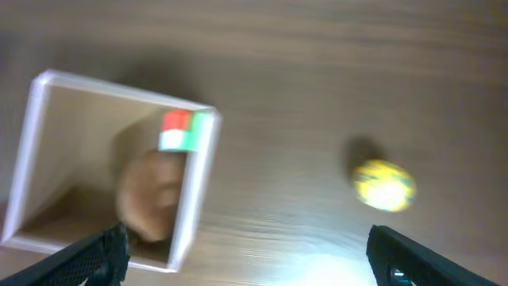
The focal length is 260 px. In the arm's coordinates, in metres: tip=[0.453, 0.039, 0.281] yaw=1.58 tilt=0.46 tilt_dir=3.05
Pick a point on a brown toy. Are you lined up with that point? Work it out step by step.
Brown toy: at (152, 175)
Going straight down, the gripper lands at: (243, 170)
Error right in the picture ≈ -0.114 m
Error up in the picture ≈ -0.002 m
Picture right, in the arm's axes = (cos(yaw), sin(yaw)) = (cos(1.58), sin(1.58)) = (-0.009, 1.000)
Picture up, in the arm's axes = (-sin(yaw), cos(yaw)) = (-1.000, -0.009)
Move = error right * picture right + error up * picture up = -0.114 * (-0.009, 1.000) + (-0.002) * (-1.000, -0.009) = (0.003, -0.114) m
Target = tip + move = (0.453, 0.039) + (0.003, -0.114) = (0.456, -0.075) m
Distance to move = sqrt(0.003^2 + (-0.114)^2) = 0.114 m
Lined up (within 0.02 m)? 0.114 >= 0.02, so no
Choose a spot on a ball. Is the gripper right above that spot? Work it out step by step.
Ball: at (383, 182)
Going straight down, the gripper lands at: (243, 170)
Error right in the picture ≈ 0.182 m
Error up in the picture ≈ -0.012 m
Picture right, in the arm's axes = (cos(yaw), sin(yaw)) = (cos(1.58), sin(1.58)) = (-0.009, 1.000)
Picture up, in the arm's axes = (-sin(yaw), cos(yaw)) = (-1.000, -0.009)
Move = error right * picture right + error up * picture up = 0.182 * (-0.009, 1.000) + (-0.012) * (-1.000, -0.009) = (0.010, 0.182) m
Target = tip + move = (0.453, 0.039) + (0.010, 0.182) = (0.463, 0.221) m
Distance to move = sqrt(0.010^2 + 0.182^2) = 0.182 m
Lined up (within 0.02 m)? 0.182 >= 0.02, so no
